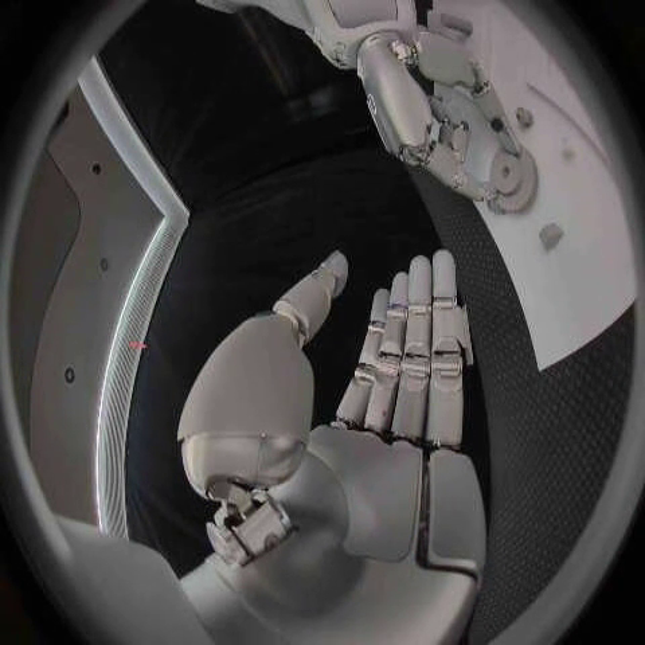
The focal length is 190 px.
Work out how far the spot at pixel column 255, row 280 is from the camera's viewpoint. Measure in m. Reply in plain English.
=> From the lens, the spot at pixel column 255, row 280 is about 0.959 metres away.
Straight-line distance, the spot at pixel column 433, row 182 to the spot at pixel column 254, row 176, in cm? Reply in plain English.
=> The 3D distance between the spot at pixel column 433, row 182 and the spot at pixel column 254, row 176 comes to 164.2 centimetres.
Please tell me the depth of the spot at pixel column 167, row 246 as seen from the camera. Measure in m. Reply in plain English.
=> The z-distance from the camera to the spot at pixel column 167, row 246 is 1.504 metres.
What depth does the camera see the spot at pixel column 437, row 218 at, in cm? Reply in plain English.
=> The camera sees the spot at pixel column 437, row 218 at a depth of 31.7 centimetres.
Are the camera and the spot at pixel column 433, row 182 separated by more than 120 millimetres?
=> yes
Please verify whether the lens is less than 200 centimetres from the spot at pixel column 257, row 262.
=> yes
